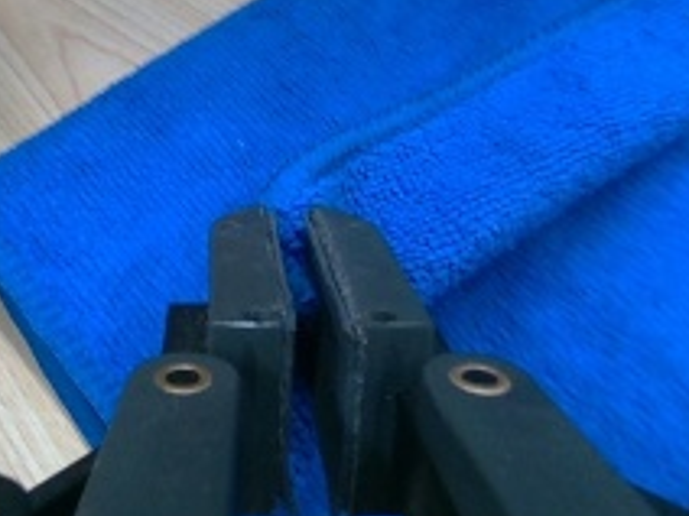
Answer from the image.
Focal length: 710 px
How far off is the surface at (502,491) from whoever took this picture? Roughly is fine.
Its depth is about 6 cm.

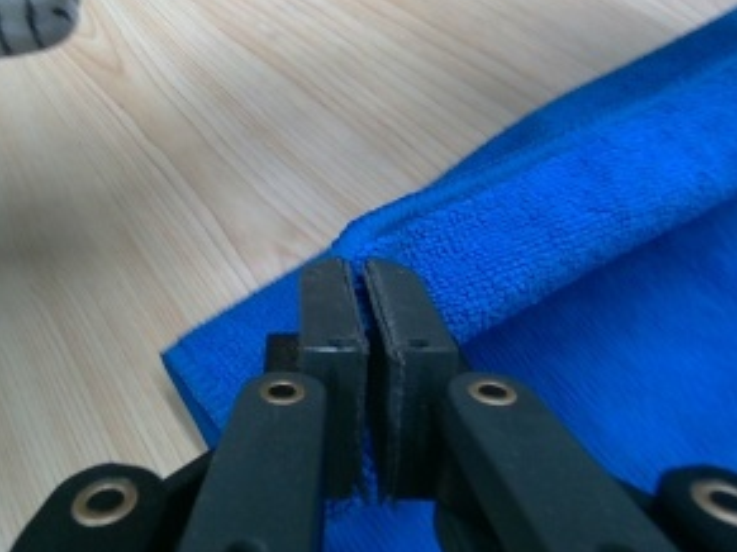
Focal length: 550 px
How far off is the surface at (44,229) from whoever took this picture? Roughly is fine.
Its depth is about 20 cm.

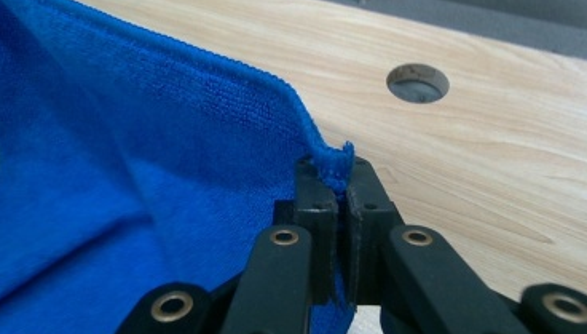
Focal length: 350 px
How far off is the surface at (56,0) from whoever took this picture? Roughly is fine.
Its depth is about 16 cm.

